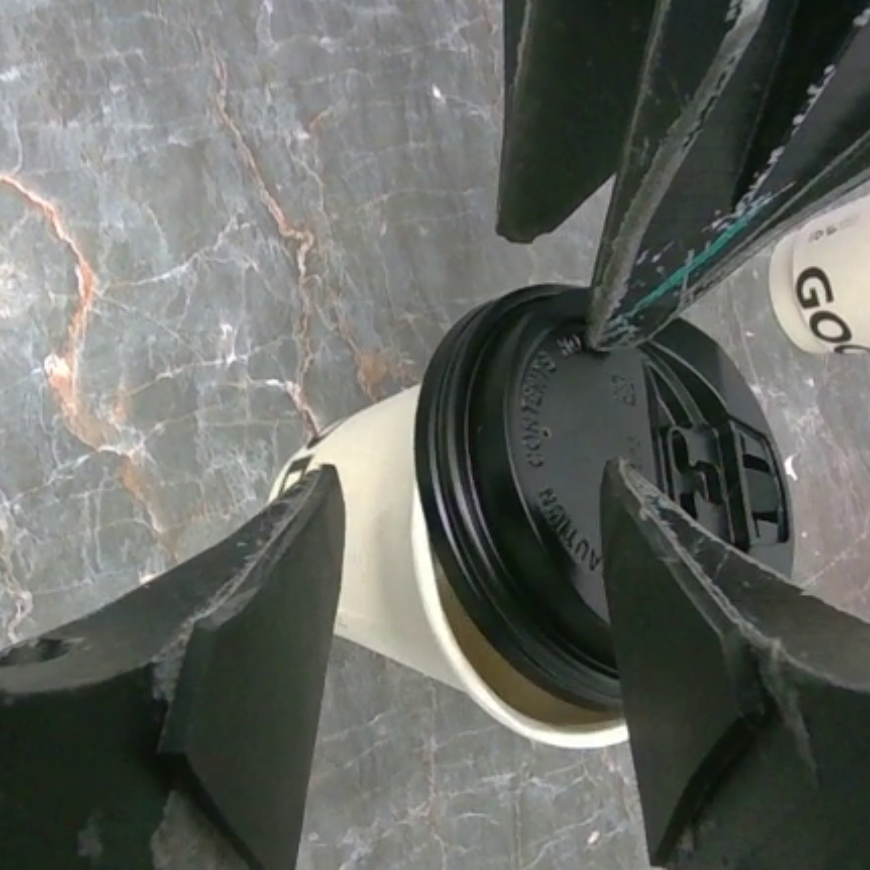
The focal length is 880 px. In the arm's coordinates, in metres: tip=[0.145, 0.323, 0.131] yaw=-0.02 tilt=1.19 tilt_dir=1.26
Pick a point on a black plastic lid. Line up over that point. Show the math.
Black plastic lid: pixel (539, 406)
Going straight down, the gripper lands at: (458, 487)
Error right in the image: about 0.016 m
Error up in the image: about 0.016 m
Image right, in the arm's axes = (cos(yaw), sin(yaw)) = (cos(-0.02), sin(-0.02)) = (1.000, -0.020)
Image up, in the arm's axes = (-sin(yaw), cos(yaw)) = (0.020, 1.000)
Move = error right * image right + error up * image up = 0.016 * (1.000, -0.020) + 0.016 * (0.020, 1.000) = (0.016, 0.016) m
New position = tip + move = (0.145, 0.323) + (0.016, 0.016) = (0.161, 0.339) m
Distance to move = sqrt(0.016^2 + 0.016^2) = 0.023 m
Already lined up (within 0.02 m)? 0.023 >= 0.02, so no
